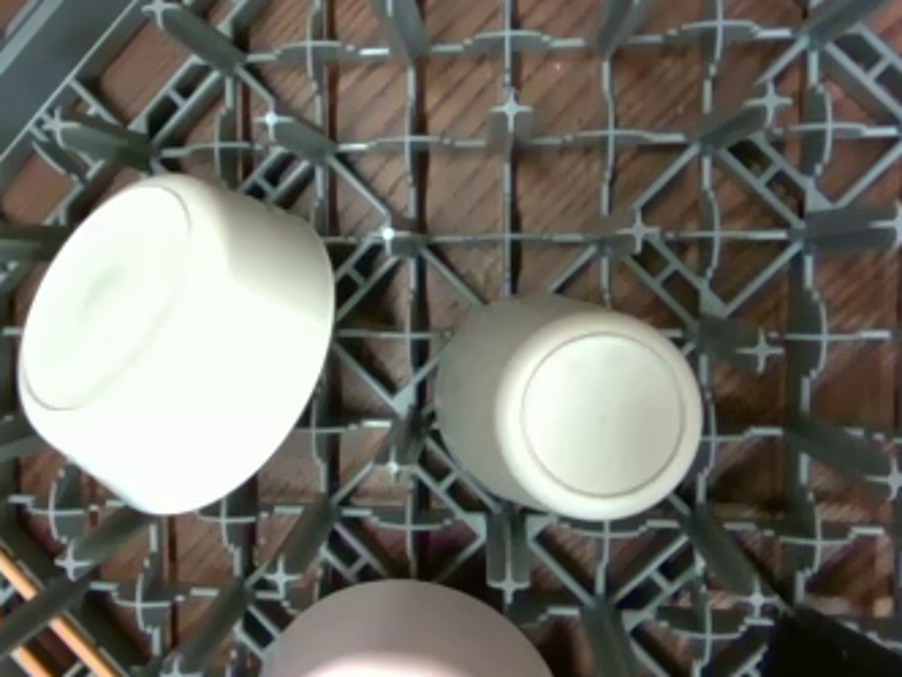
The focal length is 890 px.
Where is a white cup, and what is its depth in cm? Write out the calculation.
Position in the image: (177, 324)
Opposite edges: (104, 482), (245, 200)
Span in the image = √((245 − 104)² + (482 − 200)²) = 315 px
Actual span ≈ 10.1 cm
Distance = focal length × actual span / span in the image = 890 × 10.1 / 315 = 28.5 cm
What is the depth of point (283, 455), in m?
0.379
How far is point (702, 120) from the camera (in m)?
0.338
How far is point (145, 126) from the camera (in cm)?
37.4
